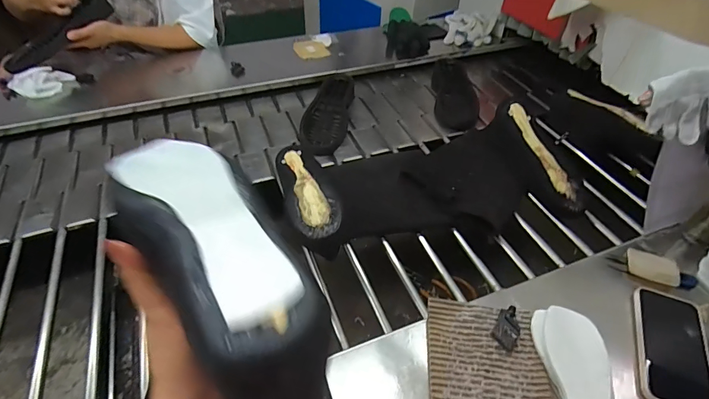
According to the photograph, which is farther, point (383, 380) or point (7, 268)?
point (383, 380)

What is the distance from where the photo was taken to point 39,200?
0.701 metres

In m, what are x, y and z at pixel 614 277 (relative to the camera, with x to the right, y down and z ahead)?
(0.386, 0.116, 0.576)

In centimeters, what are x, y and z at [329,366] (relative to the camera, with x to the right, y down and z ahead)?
(-5.6, 38.0, 88.4)

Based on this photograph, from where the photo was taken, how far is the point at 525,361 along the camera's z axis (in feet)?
1.558

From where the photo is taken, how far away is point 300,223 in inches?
21.16

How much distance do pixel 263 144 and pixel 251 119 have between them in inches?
4.01

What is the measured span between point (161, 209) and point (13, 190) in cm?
69.7

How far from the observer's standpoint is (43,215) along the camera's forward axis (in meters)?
0.666

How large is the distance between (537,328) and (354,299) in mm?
352

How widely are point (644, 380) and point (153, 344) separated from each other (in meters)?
0.530

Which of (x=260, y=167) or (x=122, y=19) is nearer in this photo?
(x=260, y=167)

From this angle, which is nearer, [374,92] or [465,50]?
[374,92]

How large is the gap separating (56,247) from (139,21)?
674 mm

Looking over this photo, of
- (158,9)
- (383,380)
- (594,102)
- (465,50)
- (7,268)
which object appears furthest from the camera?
(465,50)

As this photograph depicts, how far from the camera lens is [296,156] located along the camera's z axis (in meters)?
0.672

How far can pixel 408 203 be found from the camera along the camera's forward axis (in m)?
0.707

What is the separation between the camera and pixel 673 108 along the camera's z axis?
524 millimetres

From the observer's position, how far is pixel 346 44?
6.861ft

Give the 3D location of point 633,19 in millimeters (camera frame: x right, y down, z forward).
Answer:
(547, -353, 760)

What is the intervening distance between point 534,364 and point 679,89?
0.408 m

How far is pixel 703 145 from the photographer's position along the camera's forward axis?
0.572 meters

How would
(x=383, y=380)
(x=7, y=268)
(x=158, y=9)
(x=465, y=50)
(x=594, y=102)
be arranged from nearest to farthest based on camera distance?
1. (x=7, y=268)
2. (x=594, y=102)
3. (x=383, y=380)
4. (x=158, y=9)
5. (x=465, y=50)
